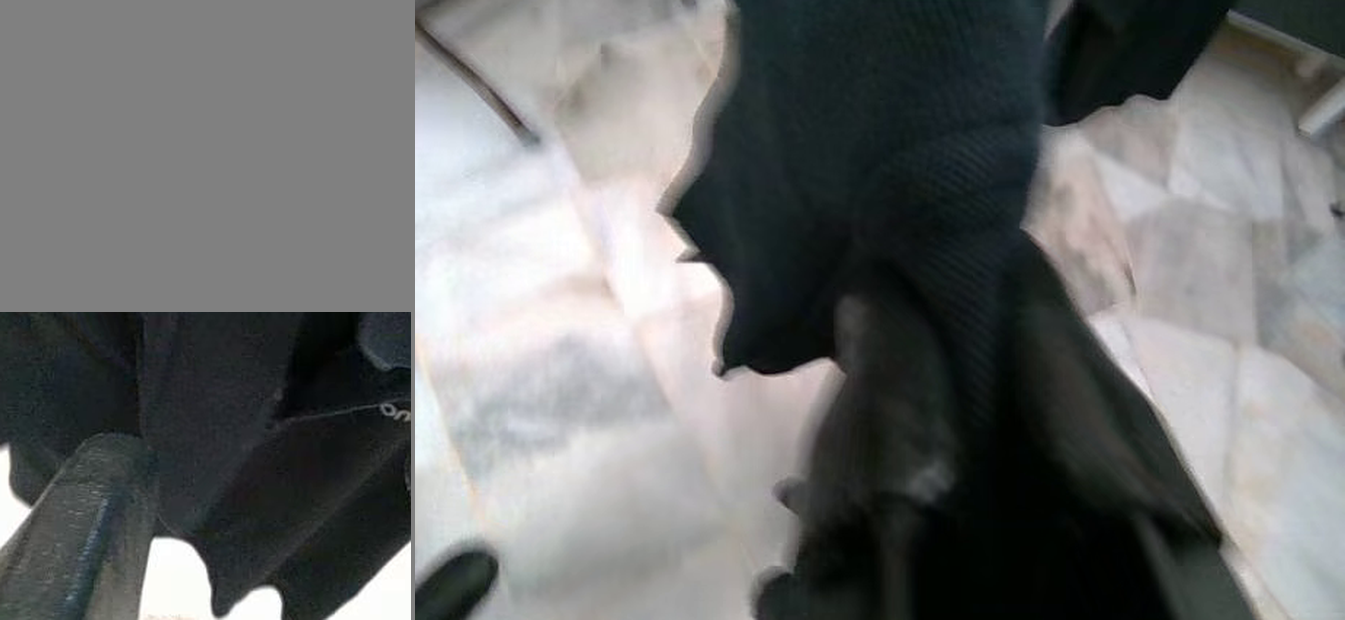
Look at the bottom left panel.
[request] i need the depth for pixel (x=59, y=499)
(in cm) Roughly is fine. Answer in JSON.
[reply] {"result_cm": 7}
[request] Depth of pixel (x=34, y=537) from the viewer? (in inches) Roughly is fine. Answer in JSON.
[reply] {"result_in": 3}
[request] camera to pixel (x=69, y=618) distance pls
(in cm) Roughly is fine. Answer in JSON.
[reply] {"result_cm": 6}
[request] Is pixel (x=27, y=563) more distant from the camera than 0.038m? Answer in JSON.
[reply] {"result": true}
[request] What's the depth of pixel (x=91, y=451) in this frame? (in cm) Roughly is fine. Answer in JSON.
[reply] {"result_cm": 9}
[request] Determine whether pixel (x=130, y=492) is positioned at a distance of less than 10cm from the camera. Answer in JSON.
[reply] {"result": true}
